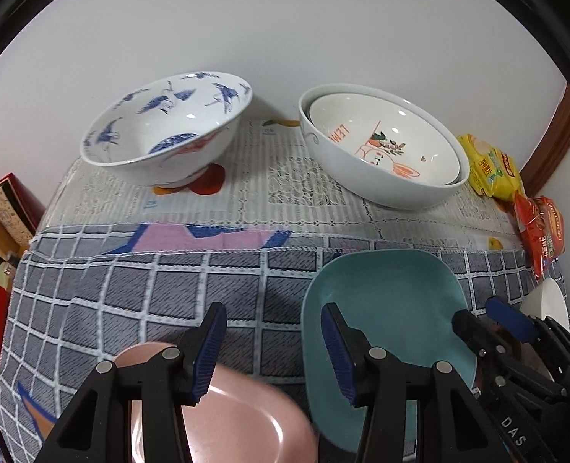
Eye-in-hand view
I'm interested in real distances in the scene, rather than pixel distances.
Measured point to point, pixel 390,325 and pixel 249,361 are 11cm apart.
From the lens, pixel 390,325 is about 16cm away.
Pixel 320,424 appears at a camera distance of 10cm.
